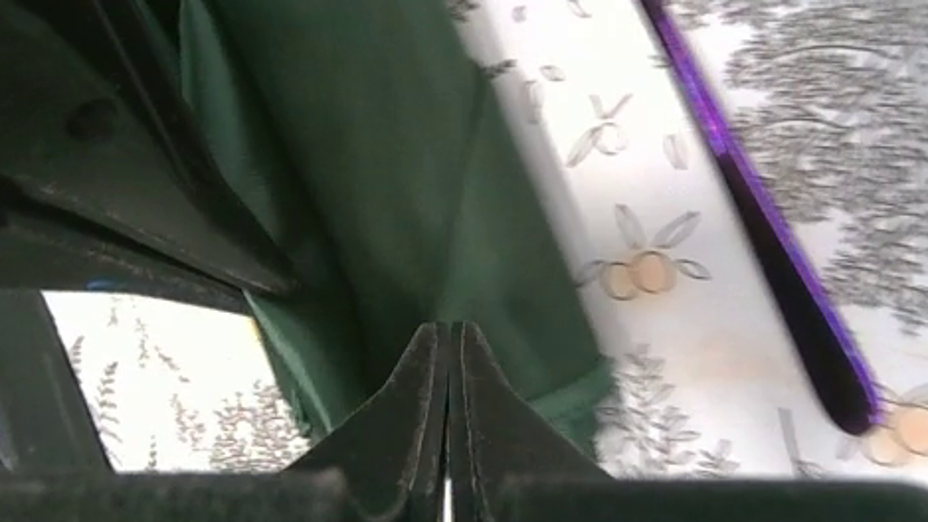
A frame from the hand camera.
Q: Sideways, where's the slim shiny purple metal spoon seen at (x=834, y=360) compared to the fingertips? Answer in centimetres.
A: Right: 7.8 centimetres
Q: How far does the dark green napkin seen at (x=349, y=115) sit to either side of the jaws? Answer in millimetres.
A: Left: 27 millimetres
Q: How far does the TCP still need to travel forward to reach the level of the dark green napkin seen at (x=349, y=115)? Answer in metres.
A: 0.073 metres
